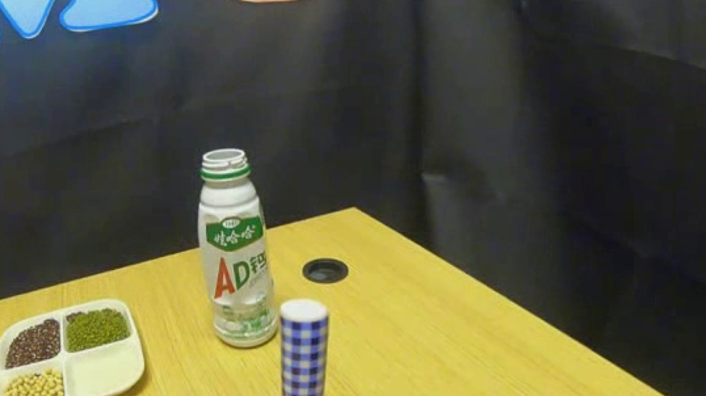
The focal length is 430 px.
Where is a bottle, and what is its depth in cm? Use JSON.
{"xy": [235, 249], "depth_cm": 33.9}
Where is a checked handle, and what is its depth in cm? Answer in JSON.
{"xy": [305, 376], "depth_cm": 10.4}
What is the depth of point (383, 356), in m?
0.388
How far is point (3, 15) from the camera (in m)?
0.377
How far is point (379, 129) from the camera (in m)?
0.805
